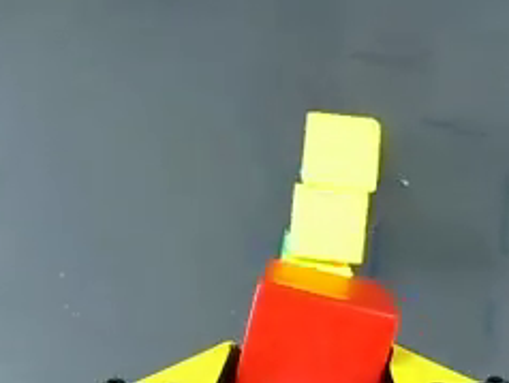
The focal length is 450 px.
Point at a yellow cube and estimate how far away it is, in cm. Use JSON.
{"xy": [338, 144], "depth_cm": 18.9}
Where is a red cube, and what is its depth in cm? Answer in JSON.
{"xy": [319, 328], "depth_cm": 9.0}
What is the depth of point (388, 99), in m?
0.278
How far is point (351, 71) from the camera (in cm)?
27.9
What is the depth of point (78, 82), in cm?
27.8
